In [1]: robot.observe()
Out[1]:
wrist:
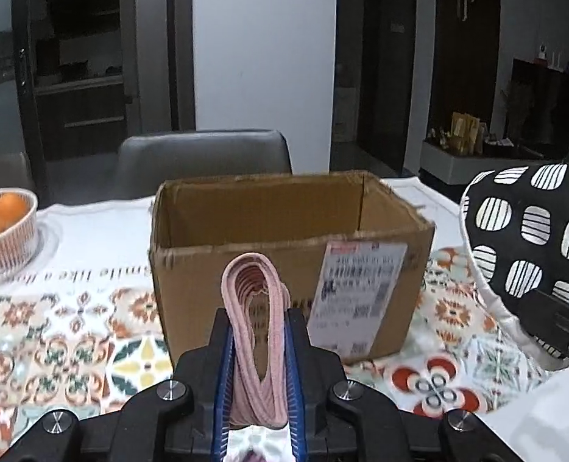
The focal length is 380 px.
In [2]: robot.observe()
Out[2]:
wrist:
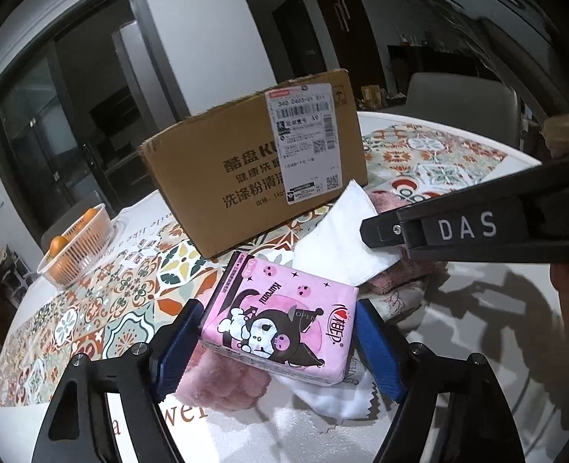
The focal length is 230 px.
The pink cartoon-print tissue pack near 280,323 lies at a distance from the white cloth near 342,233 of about 84 millimetres.
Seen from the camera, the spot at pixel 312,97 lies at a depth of 206 millimetres.
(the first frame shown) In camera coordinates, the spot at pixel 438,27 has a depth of 2164 millimetres.
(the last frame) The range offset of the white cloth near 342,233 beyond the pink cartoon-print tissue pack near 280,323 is 62 millimetres.
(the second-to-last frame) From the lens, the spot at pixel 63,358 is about 330 millimetres away.
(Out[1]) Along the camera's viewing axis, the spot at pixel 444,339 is 384 millimetres out.
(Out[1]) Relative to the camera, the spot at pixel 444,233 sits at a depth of 609 millimetres.
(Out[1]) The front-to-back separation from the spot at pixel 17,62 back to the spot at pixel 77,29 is 1572 millimetres.
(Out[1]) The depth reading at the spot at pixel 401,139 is 2935 millimetres.
